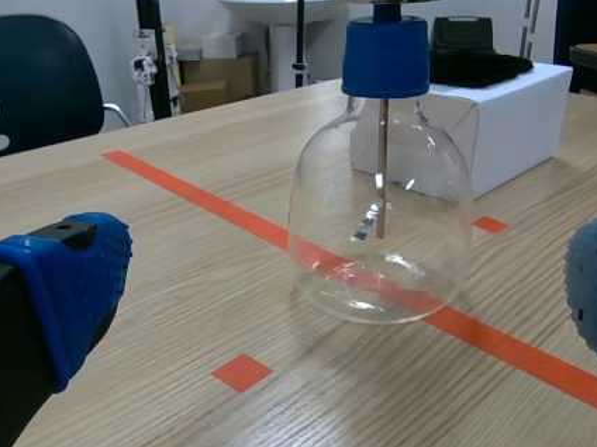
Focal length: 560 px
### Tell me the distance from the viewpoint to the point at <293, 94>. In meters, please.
Around 0.72 m.

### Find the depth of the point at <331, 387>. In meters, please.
Around 0.24 m.

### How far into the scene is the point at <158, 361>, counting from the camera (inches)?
Around 10 in.

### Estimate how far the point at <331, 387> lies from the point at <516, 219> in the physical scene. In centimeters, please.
Around 21 cm.

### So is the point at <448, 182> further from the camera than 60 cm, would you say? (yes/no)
No.

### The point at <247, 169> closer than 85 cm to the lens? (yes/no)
Yes.

